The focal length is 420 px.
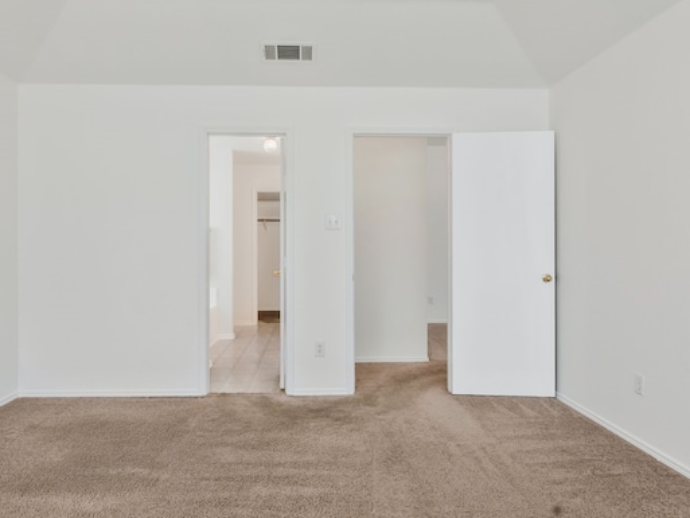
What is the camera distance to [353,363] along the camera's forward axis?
3.30m

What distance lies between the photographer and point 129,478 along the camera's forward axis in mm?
2038

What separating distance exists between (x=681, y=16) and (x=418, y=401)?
2.74m

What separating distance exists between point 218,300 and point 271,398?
7.97 feet

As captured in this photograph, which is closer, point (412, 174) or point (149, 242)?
point (149, 242)

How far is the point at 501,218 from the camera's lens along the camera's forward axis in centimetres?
322

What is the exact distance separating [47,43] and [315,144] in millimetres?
1995

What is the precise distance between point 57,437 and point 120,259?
1.27 meters

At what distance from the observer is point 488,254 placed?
324 centimetres

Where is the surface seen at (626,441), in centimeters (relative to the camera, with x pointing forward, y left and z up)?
(257, -165, -108)

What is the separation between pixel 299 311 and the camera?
325 centimetres

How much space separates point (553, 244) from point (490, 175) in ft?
2.28

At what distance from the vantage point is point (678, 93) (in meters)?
2.23

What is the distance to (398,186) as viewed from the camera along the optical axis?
14.2 ft

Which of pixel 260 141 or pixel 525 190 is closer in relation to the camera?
pixel 525 190

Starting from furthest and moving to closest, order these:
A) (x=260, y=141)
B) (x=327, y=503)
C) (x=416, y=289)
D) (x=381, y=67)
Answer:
(x=260, y=141) → (x=416, y=289) → (x=381, y=67) → (x=327, y=503)

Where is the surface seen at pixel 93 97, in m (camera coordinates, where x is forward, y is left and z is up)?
(3.08, 1.93, 1.24)

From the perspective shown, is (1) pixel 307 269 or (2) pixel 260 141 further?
(2) pixel 260 141

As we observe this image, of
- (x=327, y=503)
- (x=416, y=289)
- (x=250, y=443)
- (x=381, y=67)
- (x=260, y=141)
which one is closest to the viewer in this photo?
(x=327, y=503)

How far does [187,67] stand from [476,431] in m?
3.19

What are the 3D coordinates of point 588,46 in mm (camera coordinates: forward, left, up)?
(2745, -1560, 1369)

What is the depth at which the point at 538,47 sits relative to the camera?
2957 millimetres

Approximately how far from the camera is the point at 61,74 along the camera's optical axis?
2.98 meters
